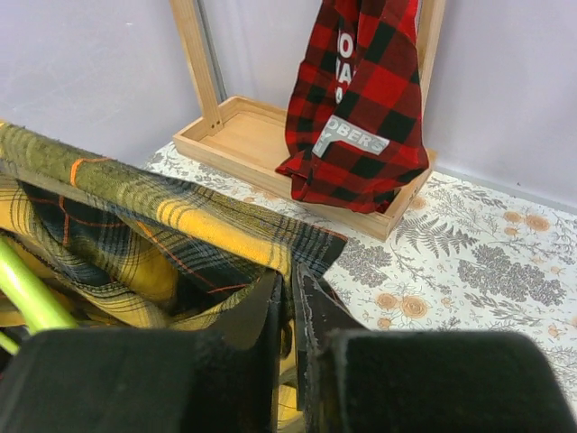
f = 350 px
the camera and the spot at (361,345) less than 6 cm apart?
yes
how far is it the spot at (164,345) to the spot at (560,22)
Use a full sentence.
The segment joining the spot at (164,345) and the spot at (560,22) has a length of 70.4 cm.
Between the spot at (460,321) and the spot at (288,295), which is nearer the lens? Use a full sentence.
In this photo, of the spot at (288,295) and the spot at (460,321), the one closer to the camera is the spot at (288,295).
